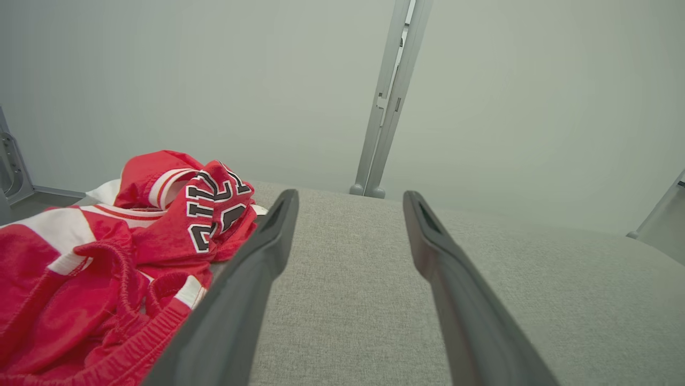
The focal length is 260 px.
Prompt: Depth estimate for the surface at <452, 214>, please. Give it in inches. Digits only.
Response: 18.2

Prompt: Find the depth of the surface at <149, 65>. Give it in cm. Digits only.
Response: 60.8

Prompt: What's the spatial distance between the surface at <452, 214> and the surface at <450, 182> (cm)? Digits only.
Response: 33.7

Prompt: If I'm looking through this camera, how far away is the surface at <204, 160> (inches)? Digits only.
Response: 28.4

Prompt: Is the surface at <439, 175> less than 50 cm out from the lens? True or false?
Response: false

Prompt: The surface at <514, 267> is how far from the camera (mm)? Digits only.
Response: 343

